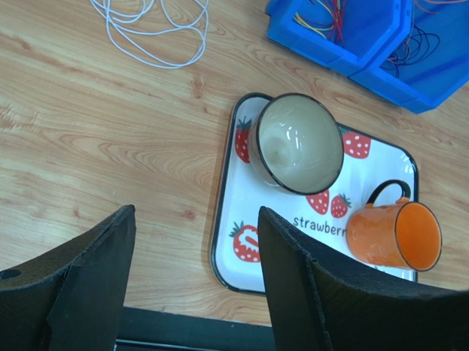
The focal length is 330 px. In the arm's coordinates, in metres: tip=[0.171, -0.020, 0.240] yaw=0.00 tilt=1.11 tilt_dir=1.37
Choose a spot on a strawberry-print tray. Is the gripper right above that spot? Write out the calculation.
Strawberry-print tray: pixel (245, 193)
Going straight down, the gripper lands at: (120, 227)
Offset right in the picture ~ 0.160 m
Offset up in the picture ~ 0.047 m
Picture right, in the arm's axes = (cos(yaw), sin(yaw)) = (cos(0.00), sin(0.00)) = (1.000, 0.000)
Picture up, in the arm's axes = (-sin(yaw), cos(yaw)) = (0.000, 1.000)
Move = offset right * picture right + offset up * picture up = 0.160 * (1.000, 0.000) + 0.047 * (0.000, 1.000) = (0.160, 0.047) m
Target = tip + move = (0.171, -0.020) + (0.160, 0.047) = (0.331, 0.027) m
Length of the move = sqrt(0.160**2 + 0.047**2) = 0.167 m
Lined up (within 0.02 m)? 0.167 >= 0.02, so no
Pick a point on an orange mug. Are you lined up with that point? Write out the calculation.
Orange mug: pixel (394, 240)
Going straight down, the gripper lands at: (120, 227)
Offset right in the picture ~ 0.324 m
Offset up in the picture ~ -0.013 m
Picture right, in the arm's axes = (cos(yaw), sin(yaw)) = (cos(0.00), sin(0.00)) = (1.000, 0.000)
Picture up, in the arm's axes = (-sin(yaw), cos(yaw)) = (0.000, 1.000)
Move = offset right * picture right + offset up * picture up = 0.324 * (1.000, 0.000) + (-0.013) * (0.000, 1.000) = (0.324, -0.013) m
Target = tip + move = (0.171, -0.020) + (0.324, -0.013) = (0.495, -0.033) m
Length of the move = sqrt(0.324**2 + (-0.013)**2) = 0.324 m
Lined up (within 0.02 m)? 0.324 >= 0.02, so no
